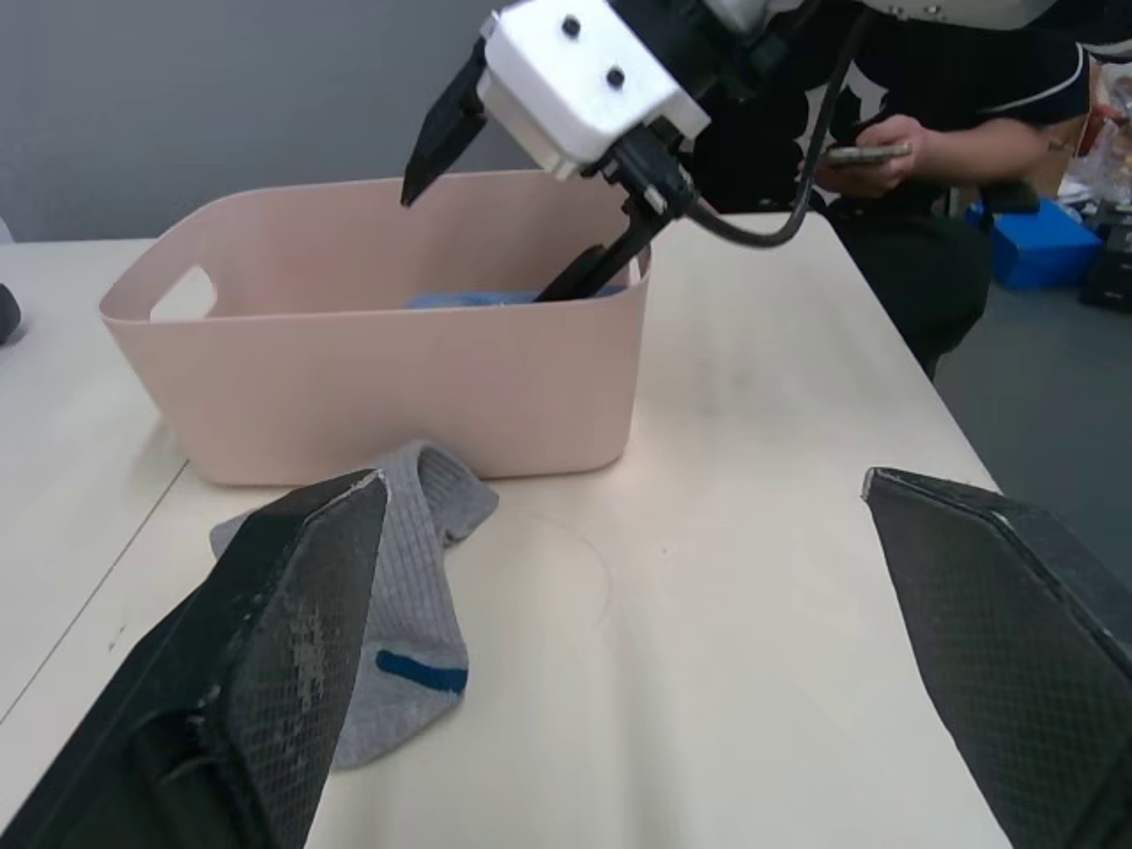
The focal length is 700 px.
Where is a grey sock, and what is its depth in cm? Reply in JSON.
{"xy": [411, 680], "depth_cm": 22.9}
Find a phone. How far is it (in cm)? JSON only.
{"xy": [878, 158], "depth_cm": 86.8}
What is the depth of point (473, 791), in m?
0.211
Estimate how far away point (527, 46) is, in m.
0.187
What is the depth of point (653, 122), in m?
0.211
